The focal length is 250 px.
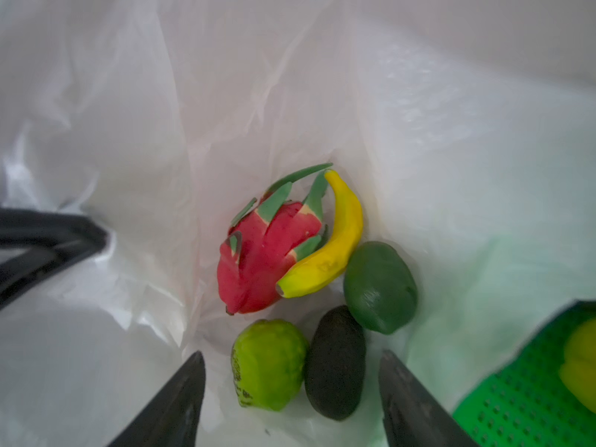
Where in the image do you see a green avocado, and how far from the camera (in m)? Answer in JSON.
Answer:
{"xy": [378, 287], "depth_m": 0.213}

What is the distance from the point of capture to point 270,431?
0.254 meters

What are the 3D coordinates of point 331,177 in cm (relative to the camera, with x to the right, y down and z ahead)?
(3.8, -4.8, 28.5)

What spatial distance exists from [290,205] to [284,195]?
12mm

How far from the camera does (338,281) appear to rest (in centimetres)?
27.0

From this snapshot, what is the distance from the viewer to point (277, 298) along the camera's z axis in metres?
0.255

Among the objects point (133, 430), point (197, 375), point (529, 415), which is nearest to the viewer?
point (133, 430)

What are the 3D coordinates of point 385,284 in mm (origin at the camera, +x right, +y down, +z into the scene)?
(74, 48, 213)

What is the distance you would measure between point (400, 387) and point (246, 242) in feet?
0.610

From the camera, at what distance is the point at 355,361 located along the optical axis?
214 millimetres

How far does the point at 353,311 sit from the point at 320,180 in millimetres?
136

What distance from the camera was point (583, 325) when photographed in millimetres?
185

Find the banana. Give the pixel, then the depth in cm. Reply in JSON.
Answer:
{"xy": [330, 248], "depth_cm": 25.2}

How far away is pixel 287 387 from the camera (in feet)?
0.713

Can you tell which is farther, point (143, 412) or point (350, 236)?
point (350, 236)

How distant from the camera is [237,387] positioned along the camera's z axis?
0.716 feet

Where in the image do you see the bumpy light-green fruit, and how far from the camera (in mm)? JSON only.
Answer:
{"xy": [268, 364], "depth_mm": 215}

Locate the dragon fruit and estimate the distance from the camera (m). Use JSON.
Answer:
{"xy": [261, 263], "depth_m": 0.238}

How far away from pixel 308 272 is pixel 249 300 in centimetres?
6.3

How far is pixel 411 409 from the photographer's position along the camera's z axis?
0.071 meters

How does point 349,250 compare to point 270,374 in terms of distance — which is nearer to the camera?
point 270,374
